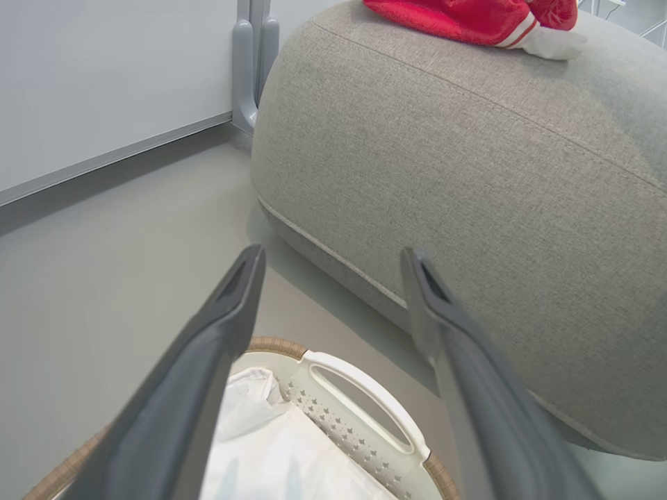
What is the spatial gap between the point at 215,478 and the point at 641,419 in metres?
0.363

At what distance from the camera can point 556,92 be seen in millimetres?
262

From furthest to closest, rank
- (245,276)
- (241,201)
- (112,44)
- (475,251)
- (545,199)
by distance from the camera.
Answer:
1. (241,201)
2. (112,44)
3. (475,251)
4. (545,199)
5. (245,276)

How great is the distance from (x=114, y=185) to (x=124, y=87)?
16.8 centimetres

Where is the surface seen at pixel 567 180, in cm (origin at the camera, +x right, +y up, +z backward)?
(17.2, 5.1, -24.7)

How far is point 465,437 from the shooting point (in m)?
0.068

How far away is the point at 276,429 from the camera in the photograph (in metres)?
0.307

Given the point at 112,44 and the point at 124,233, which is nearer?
the point at 112,44

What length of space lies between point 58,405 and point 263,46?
0.619 metres

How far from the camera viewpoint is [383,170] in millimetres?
305

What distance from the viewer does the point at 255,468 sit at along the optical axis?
0.940 feet

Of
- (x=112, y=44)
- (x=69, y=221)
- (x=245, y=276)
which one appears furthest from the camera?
(x=69, y=221)

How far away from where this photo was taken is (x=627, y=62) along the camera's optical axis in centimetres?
33.4

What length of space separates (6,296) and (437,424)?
0.543 metres

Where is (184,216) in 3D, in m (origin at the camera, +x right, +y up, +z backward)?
(-0.239, 0.055, -0.532)

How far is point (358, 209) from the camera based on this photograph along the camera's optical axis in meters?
0.340

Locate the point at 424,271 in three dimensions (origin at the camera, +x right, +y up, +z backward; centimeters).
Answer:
(2.6, -0.6, -9.7)

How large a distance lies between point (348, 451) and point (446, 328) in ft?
0.887

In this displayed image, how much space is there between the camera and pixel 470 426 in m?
0.066

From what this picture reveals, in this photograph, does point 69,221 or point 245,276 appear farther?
point 69,221

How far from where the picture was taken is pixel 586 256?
253 mm

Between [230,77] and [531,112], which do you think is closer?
[531,112]

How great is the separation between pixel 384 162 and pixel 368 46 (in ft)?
0.347
